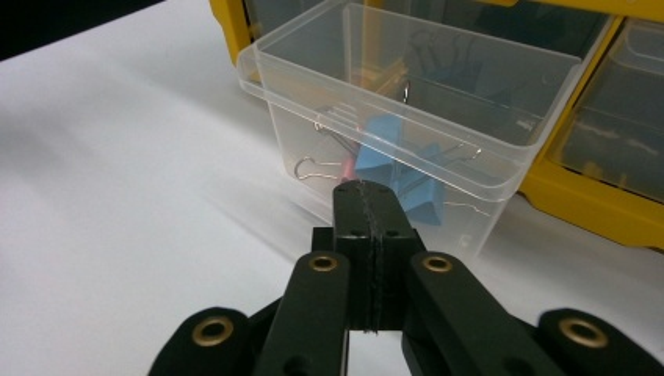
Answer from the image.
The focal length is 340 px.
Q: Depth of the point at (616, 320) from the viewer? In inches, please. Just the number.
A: 6.2
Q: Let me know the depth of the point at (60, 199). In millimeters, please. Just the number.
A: 232
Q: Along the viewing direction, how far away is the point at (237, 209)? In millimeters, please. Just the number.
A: 218
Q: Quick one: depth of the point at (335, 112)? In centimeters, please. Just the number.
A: 12.5
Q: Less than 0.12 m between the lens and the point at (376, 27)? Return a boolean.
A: false
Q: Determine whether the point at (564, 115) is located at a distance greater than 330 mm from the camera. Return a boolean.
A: false
